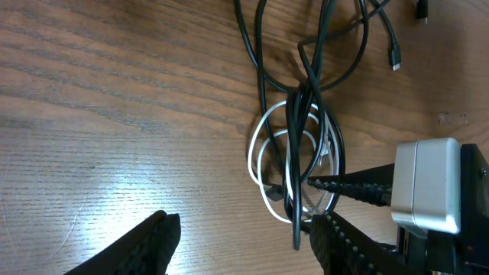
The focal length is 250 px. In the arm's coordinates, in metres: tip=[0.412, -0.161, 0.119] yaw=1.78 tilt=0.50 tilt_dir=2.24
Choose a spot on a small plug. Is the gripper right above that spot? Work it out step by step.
Small plug: pixel (394, 50)
Going straight down, the gripper lands at: (177, 145)
Error right in the picture ≈ 0.239 m
Error up in the picture ≈ 0.087 m
Picture right, in the arm's axes = (cos(yaw), sin(yaw)) = (cos(1.78), sin(1.78)) = (-0.208, 0.978)
Picture up, in the arm's axes = (-sin(yaw), cos(yaw)) = (-0.978, -0.208)
Move = error right × picture right + error up × picture up = 0.239 × (-0.208, 0.978) + 0.087 × (-0.978, -0.208) = (-0.135, 0.216) m
Target = tip + move = (0.412, -0.161) + (-0.135, 0.216) = (0.277, 0.055) m
Length of the move = √((-0.135)² + 0.216²) = 0.255 m
Lined up (within 0.02 m)? 0.255 ≥ 0.02, so no
